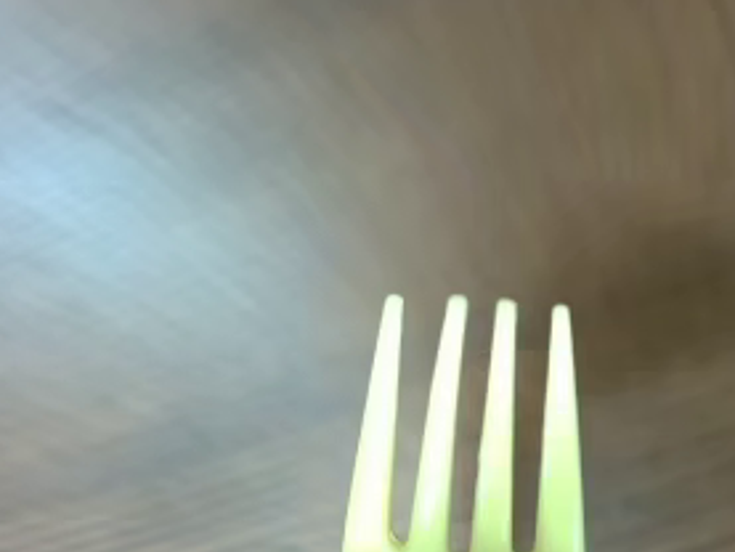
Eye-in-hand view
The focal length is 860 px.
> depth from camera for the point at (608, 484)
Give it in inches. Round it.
5 inches.
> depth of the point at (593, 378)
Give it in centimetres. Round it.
Looks like 12 centimetres.
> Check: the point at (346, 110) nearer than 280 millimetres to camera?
yes
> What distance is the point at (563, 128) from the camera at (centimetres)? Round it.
Maybe 11 centimetres.
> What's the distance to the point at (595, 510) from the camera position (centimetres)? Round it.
Somewhere near 12 centimetres.
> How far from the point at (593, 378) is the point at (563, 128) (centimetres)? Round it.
I'd say 3 centimetres.
